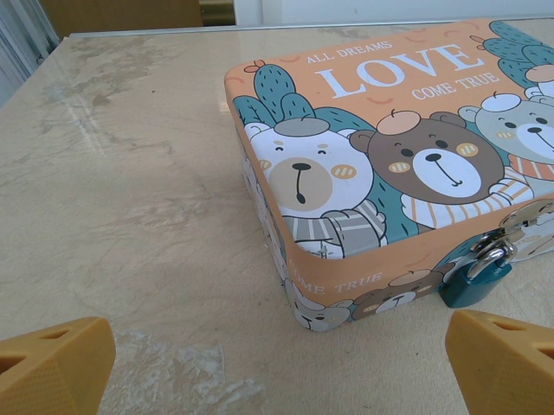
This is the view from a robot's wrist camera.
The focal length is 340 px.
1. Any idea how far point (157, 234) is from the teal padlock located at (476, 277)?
17.0 cm
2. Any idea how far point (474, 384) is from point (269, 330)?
9.8 cm
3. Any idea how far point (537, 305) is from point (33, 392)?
20.3 cm
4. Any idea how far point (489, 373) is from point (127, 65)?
37.6 cm
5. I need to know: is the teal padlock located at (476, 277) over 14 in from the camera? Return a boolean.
false
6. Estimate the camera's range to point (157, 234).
20.3 cm
